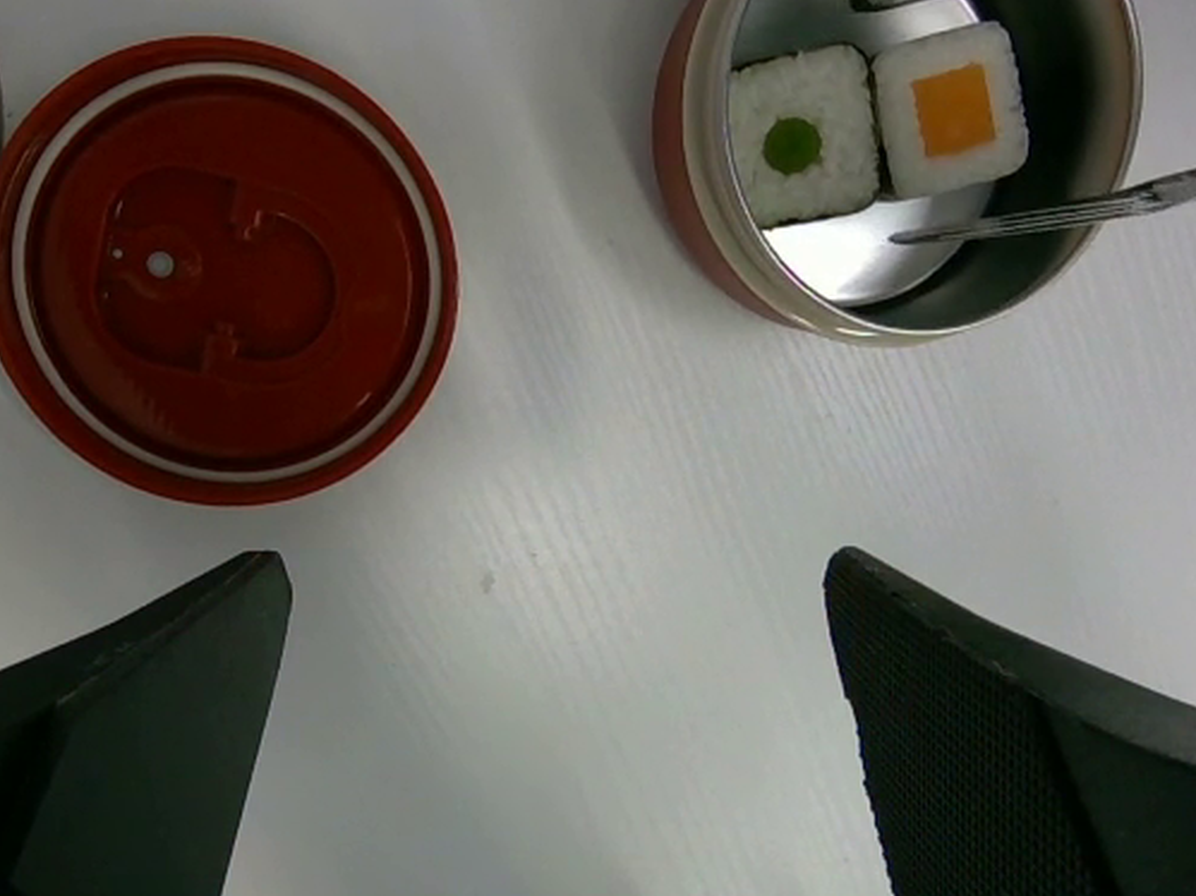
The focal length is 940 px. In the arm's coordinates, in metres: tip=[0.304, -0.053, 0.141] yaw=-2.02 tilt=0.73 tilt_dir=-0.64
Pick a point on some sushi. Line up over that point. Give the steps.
Sushi: pixel (799, 111)
Spot straight below the gripper: (481, 454)
Error right in the picture ≈ 0.078 m
Error up in the picture ≈ 0.090 m
Picture right, in the arm's axes = (cos(yaw), sin(yaw)) = (cos(-2.02), sin(-2.02)) = (-0.434, -0.901)
Picture up, in the arm's axes = (-sin(yaw), cos(yaw)) = (0.901, -0.434)
Move = error right × picture right + error up × picture up = 0.078 × (-0.434, -0.901) + 0.090 × (0.901, -0.434) = (0.047, -0.109) m
Goal = tip + move = (0.304, -0.053) + (0.047, -0.109) = (0.351, -0.162) m
Length of the move = √(0.047² + (-0.109)²) = 0.119 m
Lined up to begin with (within 0.02 m)? 0.119 ≥ 0.02, so no
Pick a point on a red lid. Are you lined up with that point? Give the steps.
Red lid: pixel (219, 250)
Spot straight below the gripper: (481, 454)
Error right in the picture ≈ -0.069 m
Error up in the picture ≈ 0.057 m
Picture right, in the arm's axes = (cos(yaw), sin(yaw)) = (cos(-2.02), sin(-2.02)) = (-0.434, -0.901)
Picture up, in the arm's axes = (-sin(yaw), cos(yaw)) = (0.901, -0.434)
Move = error right × picture right + error up × picture up = -0.069 × (-0.434, -0.901) + 0.057 × (0.901, -0.434) = (0.081, 0.037) m
Goal = tip + move = (0.304, -0.053) + (0.081, 0.037) = (0.385, -0.016) m
Length of the move = √(0.081² + 0.037²) = 0.089 m
Lined up (within 0.02 m)? 0.089 ≥ 0.02, so no
